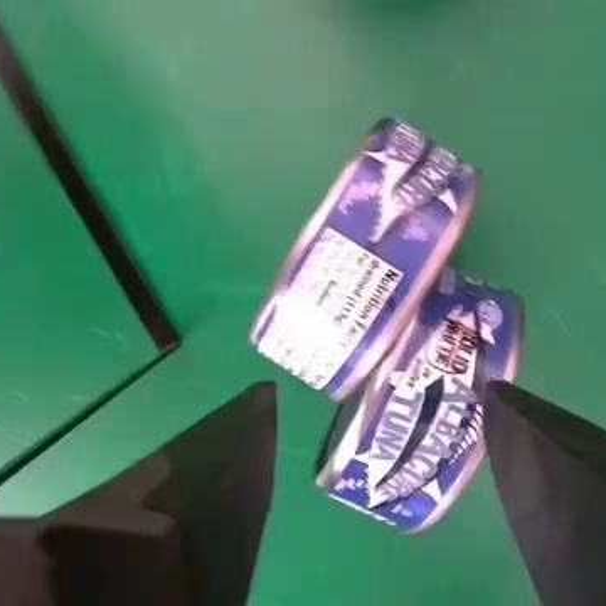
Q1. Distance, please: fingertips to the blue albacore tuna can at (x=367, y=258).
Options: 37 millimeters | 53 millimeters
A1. 37 millimeters

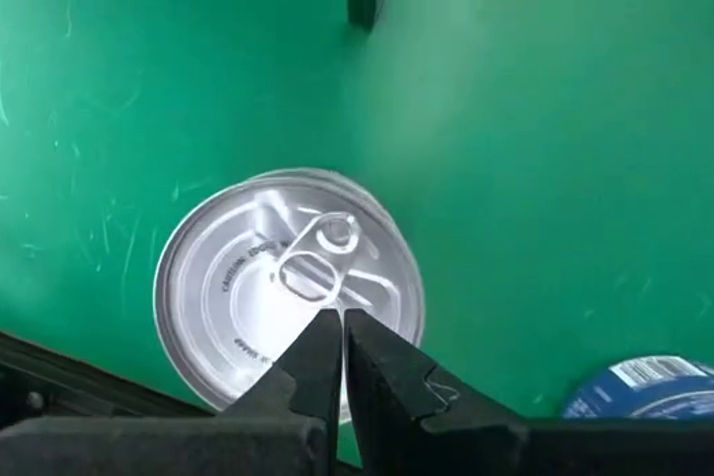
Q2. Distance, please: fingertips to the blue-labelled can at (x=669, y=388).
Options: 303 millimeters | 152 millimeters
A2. 152 millimeters

